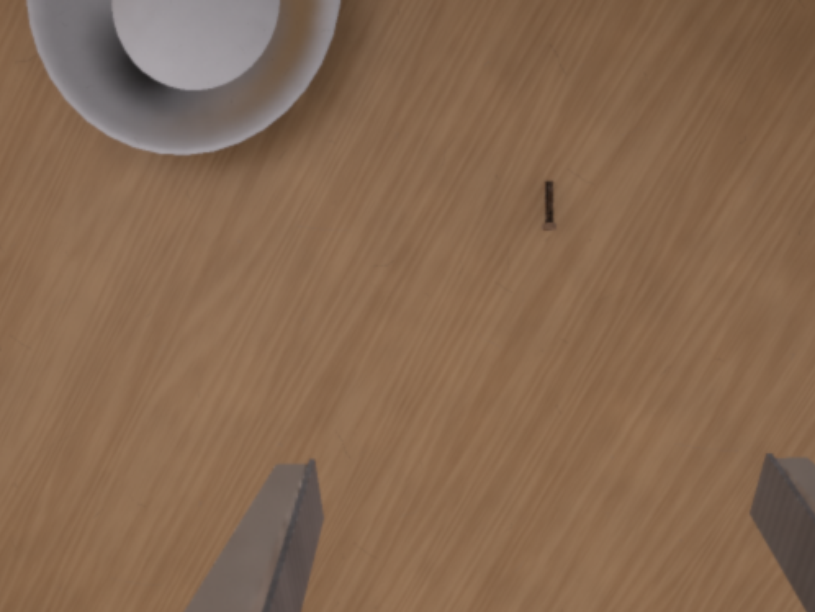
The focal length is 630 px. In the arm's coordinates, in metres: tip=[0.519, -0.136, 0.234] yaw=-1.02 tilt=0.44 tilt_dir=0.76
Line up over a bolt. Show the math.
Bolt: at (549, 207)
Spot straight below the gripper: (524, 372)
Error right in the image ≈ 0.010 m
Error up in the image ≈ 0.072 m
Image right, in the arm's axes = (cos(yaw), sin(yaw)) = (cos(-1.02), sin(-1.02)) = (0.523, -0.852)
Image up, in the arm's axes = (-sin(yaw), cos(yaw)) = (0.852, 0.523)
Move = error right × image right + error up × image up = 0.010 × (0.523, -0.852) + 0.072 × (0.852, 0.523) = (0.067, 0.029) m
Goal = tip + move = (0.519, -0.136) + (0.067, 0.029) = (0.586, -0.107) m
Distance to move = √(0.067² + 0.029²) = 0.073 m
Lined up to begin with (within 0.02 m)? 0.073 ≥ 0.02, so no
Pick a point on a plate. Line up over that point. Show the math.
Plate: at (182, 33)
Spot straight below the gripper: (524, 372)
Error right in the image ≈ -0.150 m
Error up in the image ≈ 0.153 m
Image right, in the arm's axes = (cos(yaw), sin(yaw)) = (cos(-1.02), sin(-1.02)) = (0.523, -0.852)
Image up, in the arm's axes = (-sin(yaw), cos(yaw)) = (0.852, 0.523)
Move = error right × image right + error up × image up = -0.150 × (0.523, -0.852) + 0.153 × (0.852, 0.523) = (0.052, 0.208) m
Goal = tip + move = (0.519, -0.136) + (0.052, 0.208) = (0.571, 0.072) m
Distance to move = √(0.052² + 0.208²) = 0.214 m
Lined up to begin with (within 0.02 m)? 0.214 ≥ 0.02, so no
